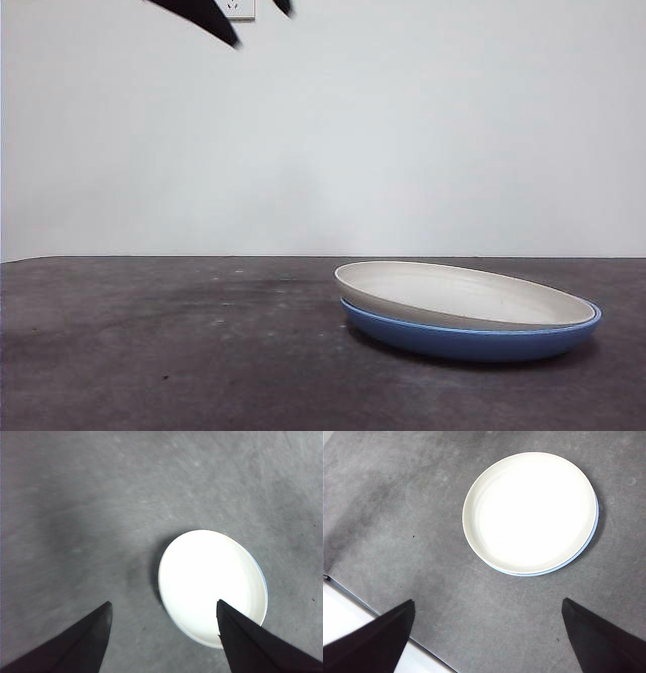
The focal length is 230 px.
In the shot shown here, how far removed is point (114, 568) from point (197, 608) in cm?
15.7

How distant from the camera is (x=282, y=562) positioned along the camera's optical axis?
483 mm

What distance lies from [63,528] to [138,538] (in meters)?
0.130

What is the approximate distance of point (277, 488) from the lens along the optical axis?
1.854 feet

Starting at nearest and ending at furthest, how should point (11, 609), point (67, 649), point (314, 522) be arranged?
point (67, 649), point (11, 609), point (314, 522)

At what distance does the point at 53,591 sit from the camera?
351 mm

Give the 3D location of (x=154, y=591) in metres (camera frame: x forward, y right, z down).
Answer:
(0.390, -0.019, 0.067)

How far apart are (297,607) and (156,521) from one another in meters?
0.322

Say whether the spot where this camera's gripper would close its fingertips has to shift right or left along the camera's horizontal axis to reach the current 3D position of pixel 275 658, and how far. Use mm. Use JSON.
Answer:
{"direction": "right", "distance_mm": 33}

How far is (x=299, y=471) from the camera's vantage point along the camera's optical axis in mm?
612

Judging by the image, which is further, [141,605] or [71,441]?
[71,441]

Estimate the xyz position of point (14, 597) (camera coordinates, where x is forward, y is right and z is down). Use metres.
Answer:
(0.335, -0.219, 0.066)

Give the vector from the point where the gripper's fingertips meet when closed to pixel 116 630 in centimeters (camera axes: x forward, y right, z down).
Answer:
(22.8, -7.5, 8.9)

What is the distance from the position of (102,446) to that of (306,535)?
49.2 cm

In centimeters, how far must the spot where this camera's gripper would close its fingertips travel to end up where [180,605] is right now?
26.9

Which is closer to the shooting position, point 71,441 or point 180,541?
point 180,541

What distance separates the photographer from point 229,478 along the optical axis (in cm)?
53.7

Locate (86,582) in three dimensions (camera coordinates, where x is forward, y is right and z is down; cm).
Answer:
(36.8, -12.6, 4.8)

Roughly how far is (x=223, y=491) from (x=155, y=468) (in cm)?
16.1

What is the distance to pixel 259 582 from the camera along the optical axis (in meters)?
0.424

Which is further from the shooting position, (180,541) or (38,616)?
(180,541)

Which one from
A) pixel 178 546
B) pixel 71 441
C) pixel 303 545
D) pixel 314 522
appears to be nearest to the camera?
pixel 178 546

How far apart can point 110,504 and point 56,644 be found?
1.244ft

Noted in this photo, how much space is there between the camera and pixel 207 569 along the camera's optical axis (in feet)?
1.399

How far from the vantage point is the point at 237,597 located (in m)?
0.421

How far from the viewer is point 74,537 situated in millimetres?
392

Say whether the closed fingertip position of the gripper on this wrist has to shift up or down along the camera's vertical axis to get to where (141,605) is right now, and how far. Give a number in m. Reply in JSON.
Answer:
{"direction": "down", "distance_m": 0.058}
